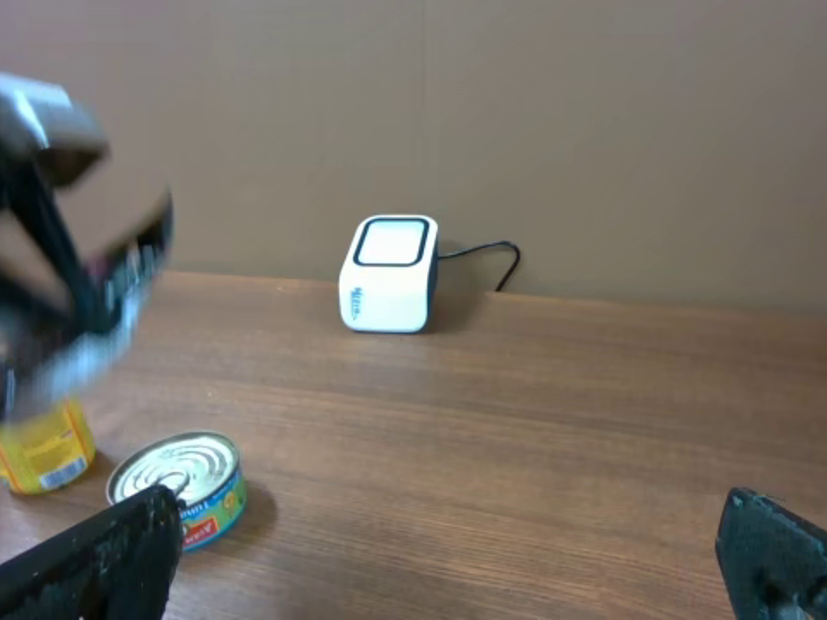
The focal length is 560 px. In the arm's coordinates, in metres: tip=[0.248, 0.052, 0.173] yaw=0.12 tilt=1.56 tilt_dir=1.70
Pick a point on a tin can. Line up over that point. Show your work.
Tin can: pixel (188, 464)
Where the gripper would land: below the picture
Offset right in the picture ≈ -0.169 m
Offset up in the picture ≈ 0.198 m
Picture right, in the arm's axes = (cos(yaw), sin(yaw)) = (cos(0.12), sin(0.12)) = (0.993, 0.120)
Picture up, in the arm's axes = (-sin(yaw), cos(yaw)) = (-0.120, 0.993)
Move = offset right * picture right + offset up * picture up = -0.169 * (0.993, 0.120) + 0.198 * (-0.120, 0.993) = (-0.192, 0.176) m
New position = tip + move = (0.248, 0.052) + (-0.192, 0.176) = (0.056, 0.228) m
Distance to move = sqrt((-0.192)^2 + 0.176^2) = 0.260 m
Lined up before the move (within 0.02 m)? 0.260 >= 0.02, so no
